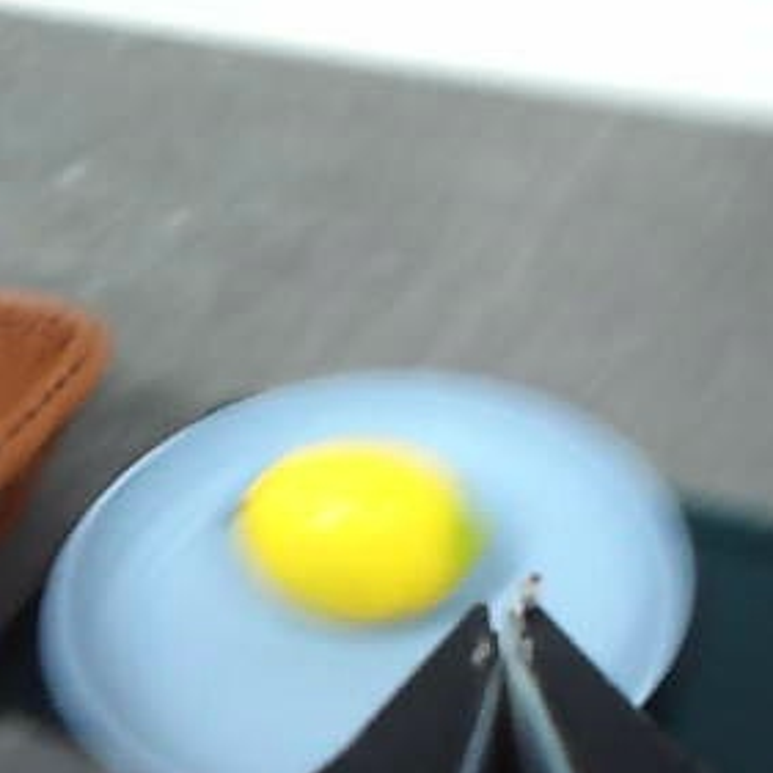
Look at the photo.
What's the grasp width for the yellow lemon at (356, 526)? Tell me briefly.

To grasp the yellow lemon at (356, 526), the gripper must open about 7.4 centimetres.

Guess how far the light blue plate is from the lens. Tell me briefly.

From where the picture was taken, the light blue plate is about 37.8 centimetres away.

